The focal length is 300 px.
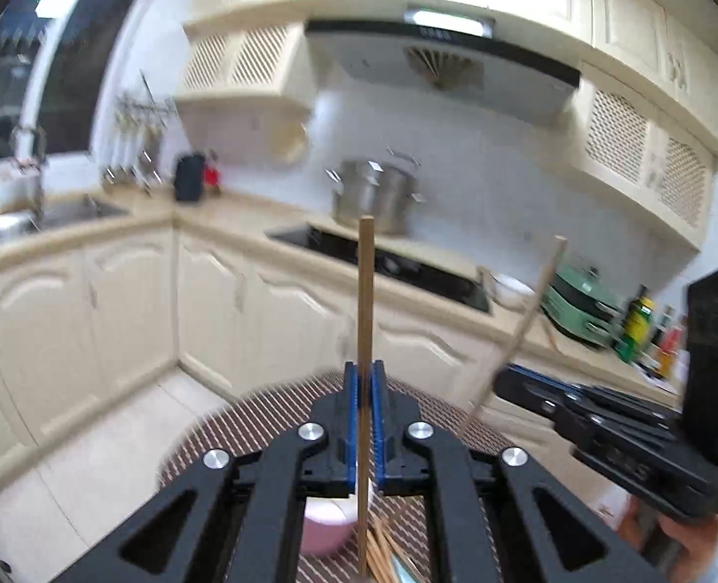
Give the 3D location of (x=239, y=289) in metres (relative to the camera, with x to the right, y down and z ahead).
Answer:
(-0.417, -0.009, 1.008)

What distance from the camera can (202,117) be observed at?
1396 mm

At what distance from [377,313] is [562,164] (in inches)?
35.62

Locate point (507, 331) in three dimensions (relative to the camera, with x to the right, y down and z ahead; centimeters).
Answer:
(40.6, 10.9, 75.8)

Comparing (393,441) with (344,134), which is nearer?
(393,441)

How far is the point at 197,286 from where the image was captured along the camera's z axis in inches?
42.88

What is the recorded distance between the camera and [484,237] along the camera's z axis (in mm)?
1183

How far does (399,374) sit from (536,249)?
2.628ft

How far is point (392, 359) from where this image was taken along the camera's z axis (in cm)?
87.7

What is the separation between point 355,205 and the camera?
992mm

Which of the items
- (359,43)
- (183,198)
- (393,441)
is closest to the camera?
(393,441)

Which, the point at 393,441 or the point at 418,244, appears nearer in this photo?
the point at 393,441

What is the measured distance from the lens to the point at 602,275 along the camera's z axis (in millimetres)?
1039

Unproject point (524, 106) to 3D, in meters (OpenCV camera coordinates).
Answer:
(0.635, -0.717, 0.884)

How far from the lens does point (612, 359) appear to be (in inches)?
30.69

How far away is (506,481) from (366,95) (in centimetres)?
142.1

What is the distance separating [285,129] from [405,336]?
1.13 meters

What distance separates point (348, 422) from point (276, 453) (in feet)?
0.08

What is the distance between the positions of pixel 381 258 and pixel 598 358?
2.681 ft

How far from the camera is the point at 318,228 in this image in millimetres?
1051

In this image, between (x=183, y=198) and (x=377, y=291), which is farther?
(x=183, y=198)

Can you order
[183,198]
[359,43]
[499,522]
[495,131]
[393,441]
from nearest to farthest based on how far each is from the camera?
1. [499,522]
2. [393,441]
3. [359,43]
4. [495,131]
5. [183,198]

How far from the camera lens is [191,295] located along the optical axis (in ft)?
3.68
